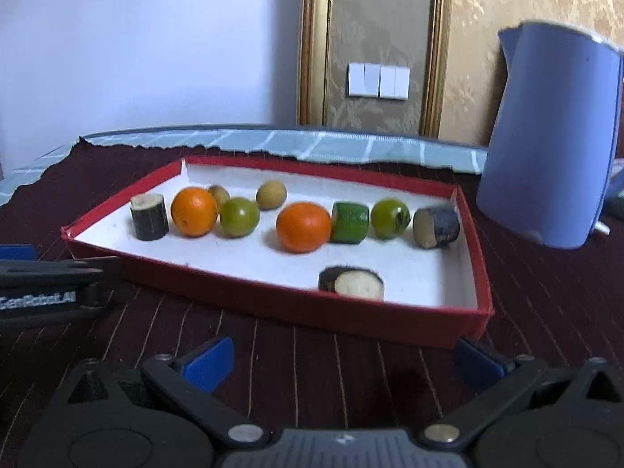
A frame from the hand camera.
If the blue kettle tows the orange near (x=303, y=225) behind it, which way is the pair heading in the image, left or right?
A) left
B) right
B

Mirror the photo across its vertical centre line. From the orange near (x=303, y=225), which way is the blue kettle now, left or right?
A) right
B) left
B

